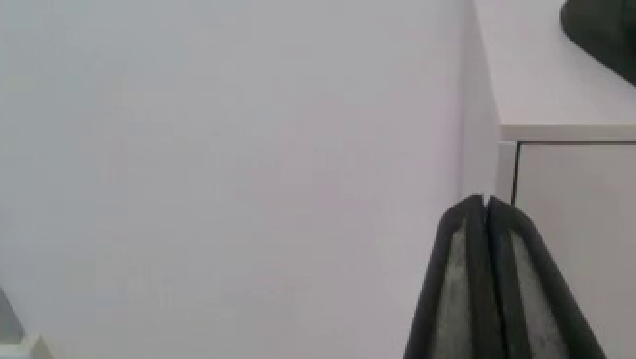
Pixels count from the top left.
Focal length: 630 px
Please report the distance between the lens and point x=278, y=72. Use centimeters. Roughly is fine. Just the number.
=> 56
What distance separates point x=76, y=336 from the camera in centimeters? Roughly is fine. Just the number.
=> 75
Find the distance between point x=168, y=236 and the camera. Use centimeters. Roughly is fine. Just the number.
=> 66
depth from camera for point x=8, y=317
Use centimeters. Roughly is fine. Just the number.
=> 74
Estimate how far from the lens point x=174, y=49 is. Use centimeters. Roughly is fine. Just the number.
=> 56
